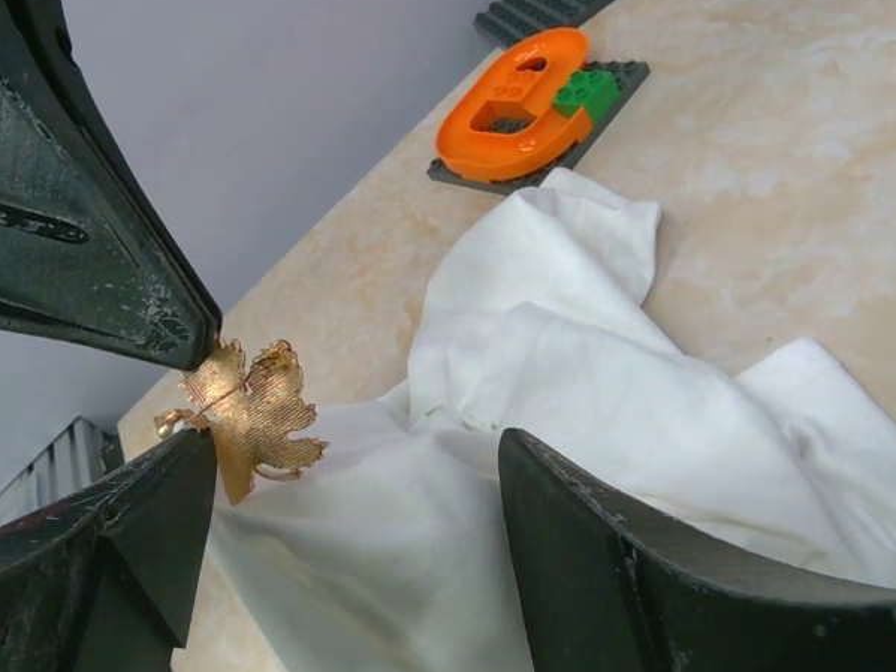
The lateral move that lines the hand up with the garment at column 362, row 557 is 0.002 m to the right.
